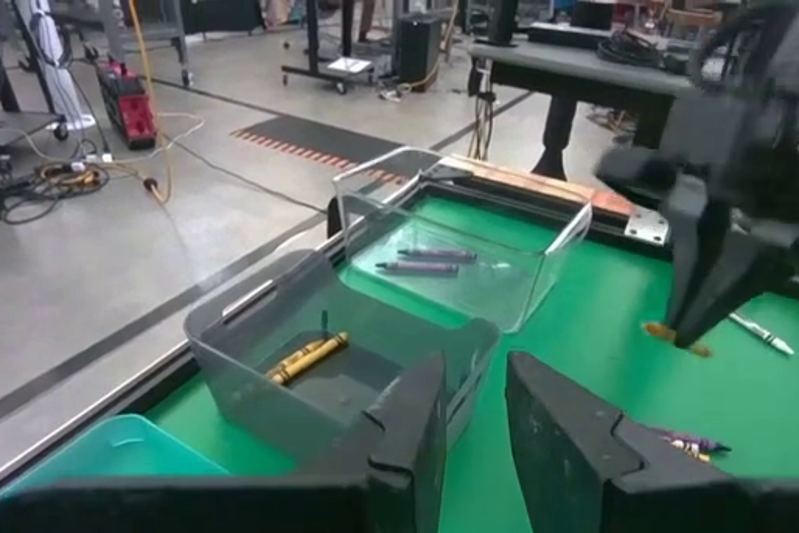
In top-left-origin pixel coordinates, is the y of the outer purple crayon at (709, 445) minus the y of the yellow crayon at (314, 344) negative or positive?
positive

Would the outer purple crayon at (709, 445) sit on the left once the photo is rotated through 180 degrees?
yes

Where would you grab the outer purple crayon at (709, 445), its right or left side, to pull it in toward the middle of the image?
left

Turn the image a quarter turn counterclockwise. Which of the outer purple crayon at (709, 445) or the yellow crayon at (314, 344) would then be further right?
the outer purple crayon

